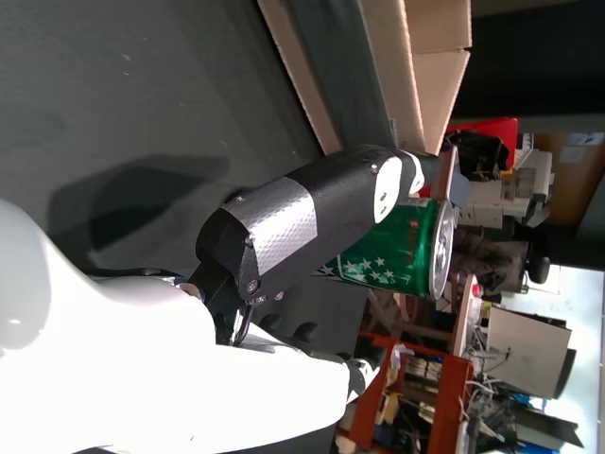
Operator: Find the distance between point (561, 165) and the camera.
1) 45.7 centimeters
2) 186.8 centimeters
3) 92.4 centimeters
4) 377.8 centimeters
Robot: 4) 377.8 centimeters
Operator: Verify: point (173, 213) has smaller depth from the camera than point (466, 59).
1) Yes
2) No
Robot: 1) Yes
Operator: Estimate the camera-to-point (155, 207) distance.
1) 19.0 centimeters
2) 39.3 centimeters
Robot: 1) 19.0 centimeters
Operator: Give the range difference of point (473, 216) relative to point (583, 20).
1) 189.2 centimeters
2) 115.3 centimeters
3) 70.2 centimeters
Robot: 1) 189.2 centimeters
